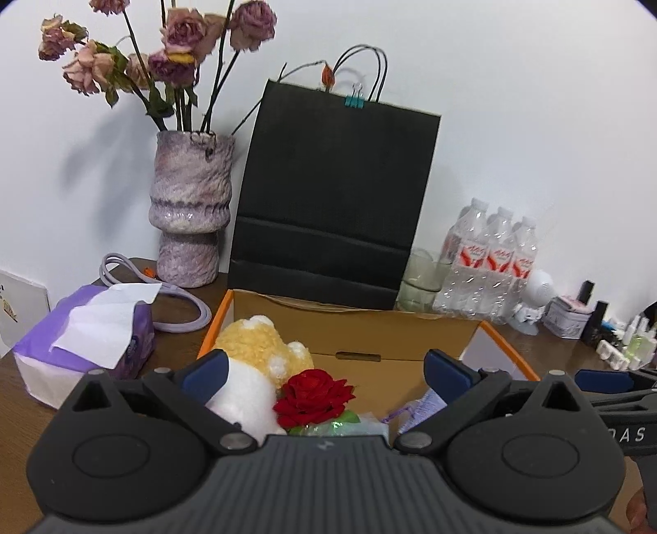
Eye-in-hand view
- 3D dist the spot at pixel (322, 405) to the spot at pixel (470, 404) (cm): 15.6
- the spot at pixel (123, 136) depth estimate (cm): 45.9
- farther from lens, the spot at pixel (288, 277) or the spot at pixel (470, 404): spot at pixel (288, 277)
